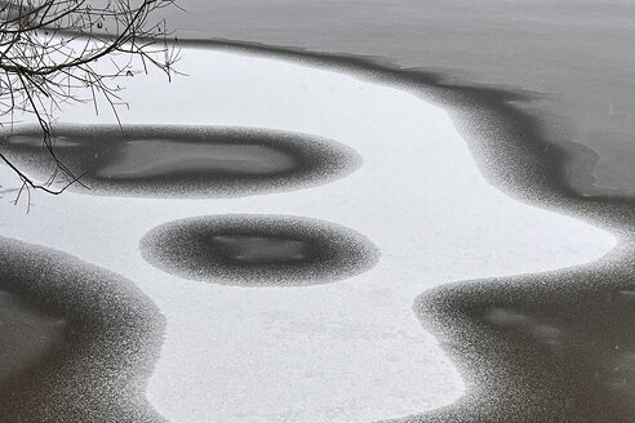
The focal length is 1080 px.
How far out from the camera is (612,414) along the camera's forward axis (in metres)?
4.87

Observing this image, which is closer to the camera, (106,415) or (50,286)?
(106,415)

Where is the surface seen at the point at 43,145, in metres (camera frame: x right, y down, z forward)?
(-2.23, -0.54, 8.74)

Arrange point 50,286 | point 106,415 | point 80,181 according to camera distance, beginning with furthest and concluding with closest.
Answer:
point 80,181 → point 50,286 → point 106,415

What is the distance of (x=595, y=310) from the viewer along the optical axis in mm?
5875

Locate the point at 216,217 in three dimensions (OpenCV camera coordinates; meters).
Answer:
(-0.68, 0.04, 7.21)

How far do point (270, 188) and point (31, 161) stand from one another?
1.93 m

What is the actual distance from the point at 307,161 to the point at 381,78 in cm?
273

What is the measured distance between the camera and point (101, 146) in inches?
344

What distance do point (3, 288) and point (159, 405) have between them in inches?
65.2

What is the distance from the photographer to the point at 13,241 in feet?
22.3

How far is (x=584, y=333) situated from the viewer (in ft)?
18.4

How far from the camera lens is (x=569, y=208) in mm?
7361

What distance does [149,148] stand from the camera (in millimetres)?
8658

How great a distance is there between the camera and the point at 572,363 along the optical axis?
5308 mm

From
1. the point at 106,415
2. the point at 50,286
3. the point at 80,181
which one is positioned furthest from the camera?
the point at 80,181

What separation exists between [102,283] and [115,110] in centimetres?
362

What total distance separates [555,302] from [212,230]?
2.26 meters

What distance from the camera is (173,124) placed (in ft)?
30.4

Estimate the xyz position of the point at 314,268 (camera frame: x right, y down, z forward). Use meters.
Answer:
(-0.02, 0.34, 6.41)

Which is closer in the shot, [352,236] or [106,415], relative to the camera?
[106,415]

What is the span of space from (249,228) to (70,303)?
4.80 feet
